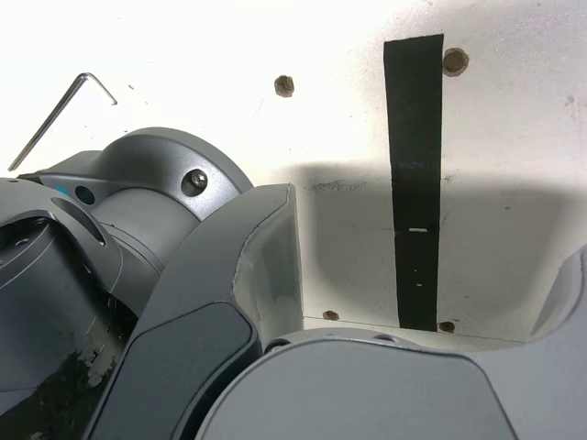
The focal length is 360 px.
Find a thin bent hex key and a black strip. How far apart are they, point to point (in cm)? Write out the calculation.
Thin bent hex key: at (52, 117), depth ≈ 19.5 cm
Black strip: at (417, 183), depth ≈ 15.3 cm
Offset in the image plane ≈ 19.0 cm
Depth offset = 19.5 - 15.3 = 4.2 cm
Distance = √(offset in the image plane² + depth offset²) = √(19.0² + 4.2²) = 19.5 cm
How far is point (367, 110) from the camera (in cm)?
14.2
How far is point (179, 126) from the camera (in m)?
0.173
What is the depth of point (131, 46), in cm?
15.8
